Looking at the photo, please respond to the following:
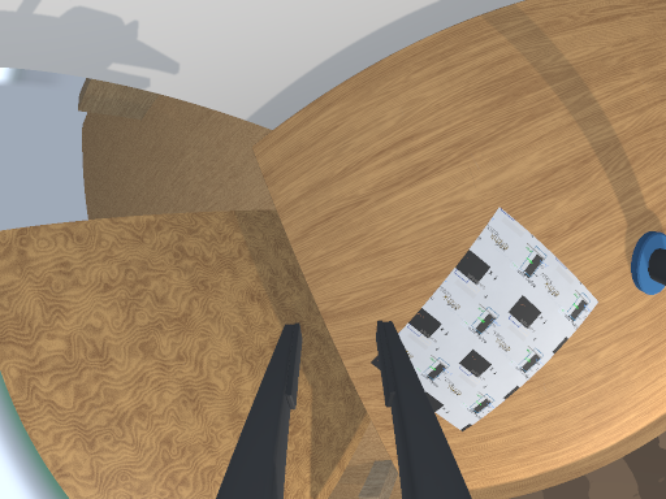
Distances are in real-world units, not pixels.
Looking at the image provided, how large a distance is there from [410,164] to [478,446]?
48.0cm

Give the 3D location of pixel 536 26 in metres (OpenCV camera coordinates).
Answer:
(0.297, -0.326, 0.220)

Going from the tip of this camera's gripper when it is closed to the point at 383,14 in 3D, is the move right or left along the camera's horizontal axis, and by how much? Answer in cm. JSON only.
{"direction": "right", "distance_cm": 7.7}

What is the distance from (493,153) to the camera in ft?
0.958

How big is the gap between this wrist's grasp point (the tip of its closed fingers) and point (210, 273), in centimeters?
56.5

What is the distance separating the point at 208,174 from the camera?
176.6cm

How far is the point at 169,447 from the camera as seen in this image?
0.336 metres

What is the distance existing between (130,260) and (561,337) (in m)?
0.744

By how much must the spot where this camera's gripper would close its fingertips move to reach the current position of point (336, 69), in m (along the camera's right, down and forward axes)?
(0.003, -0.372, 0.309)

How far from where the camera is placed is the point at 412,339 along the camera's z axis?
37.0 cm

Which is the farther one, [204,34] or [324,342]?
[324,342]

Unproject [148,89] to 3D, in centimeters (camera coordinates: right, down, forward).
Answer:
(-26.0, -22.7, 27.6)

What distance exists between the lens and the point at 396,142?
343 millimetres

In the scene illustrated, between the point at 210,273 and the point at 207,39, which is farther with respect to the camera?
the point at 210,273

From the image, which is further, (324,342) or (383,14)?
(324,342)

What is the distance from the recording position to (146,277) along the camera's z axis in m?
0.453

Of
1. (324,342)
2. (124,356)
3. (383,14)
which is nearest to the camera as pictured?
(383,14)

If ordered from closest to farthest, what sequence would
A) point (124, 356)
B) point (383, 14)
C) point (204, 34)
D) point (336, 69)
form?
point (204, 34)
point (383, 14)
point (124, 356)
point (336, 69)

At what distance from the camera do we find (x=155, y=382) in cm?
38.2

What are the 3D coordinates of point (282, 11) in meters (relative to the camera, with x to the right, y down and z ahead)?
(-0.066, -0.312, 0.256)

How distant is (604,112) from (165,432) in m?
0.863

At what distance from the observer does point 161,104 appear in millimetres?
1975

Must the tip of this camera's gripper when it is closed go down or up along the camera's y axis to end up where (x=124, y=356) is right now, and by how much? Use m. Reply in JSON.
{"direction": "down", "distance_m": 0.150}

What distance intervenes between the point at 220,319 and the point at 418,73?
2.017 ft

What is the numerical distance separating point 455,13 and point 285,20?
322mm

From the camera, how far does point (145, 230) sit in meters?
0.484

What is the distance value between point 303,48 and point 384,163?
0.230 metres
